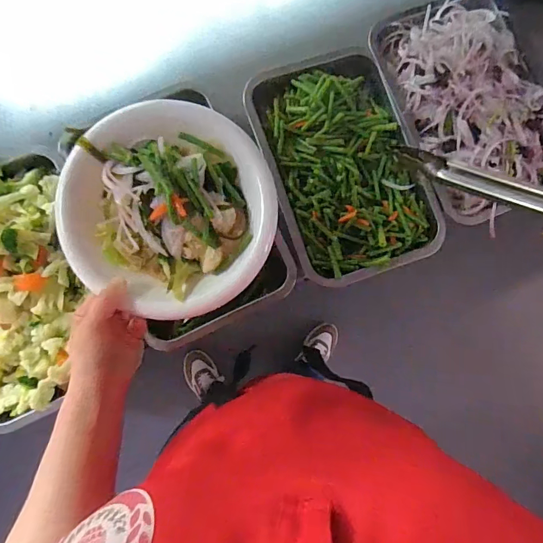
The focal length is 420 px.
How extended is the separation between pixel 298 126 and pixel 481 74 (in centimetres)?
24.6

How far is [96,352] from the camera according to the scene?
0.392 meters

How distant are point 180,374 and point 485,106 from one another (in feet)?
3.372

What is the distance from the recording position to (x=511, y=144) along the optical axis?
548 mm

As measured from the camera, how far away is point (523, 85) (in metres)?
0.564

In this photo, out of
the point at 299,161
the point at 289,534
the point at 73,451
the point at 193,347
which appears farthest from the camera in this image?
the point at 193,347

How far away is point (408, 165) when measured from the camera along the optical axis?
571 mm

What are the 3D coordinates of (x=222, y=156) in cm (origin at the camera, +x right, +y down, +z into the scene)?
(-4.9, -11.6, 42.5)

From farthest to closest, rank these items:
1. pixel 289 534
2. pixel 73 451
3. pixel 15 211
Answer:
pixel 15 211, pixel 73 451, pixel 289 534

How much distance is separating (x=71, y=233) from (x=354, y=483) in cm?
35.1

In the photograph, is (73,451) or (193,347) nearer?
(73,451)

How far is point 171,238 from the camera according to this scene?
399mm

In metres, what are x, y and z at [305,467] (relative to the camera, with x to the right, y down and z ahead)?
(0.018, 0.106, 0.228)

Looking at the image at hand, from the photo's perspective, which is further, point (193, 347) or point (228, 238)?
point (193, 347)

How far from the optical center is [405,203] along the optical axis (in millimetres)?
561

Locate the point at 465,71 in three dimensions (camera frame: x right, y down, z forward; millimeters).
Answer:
(253, -262, 550)

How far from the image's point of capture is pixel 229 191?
42.8 centimetres

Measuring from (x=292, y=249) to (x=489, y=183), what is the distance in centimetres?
23.3

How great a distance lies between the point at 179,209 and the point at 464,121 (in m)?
0.399

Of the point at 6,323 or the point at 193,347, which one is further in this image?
the point at 193,347

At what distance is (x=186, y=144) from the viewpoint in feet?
1.397

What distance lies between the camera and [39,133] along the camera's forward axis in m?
0.552
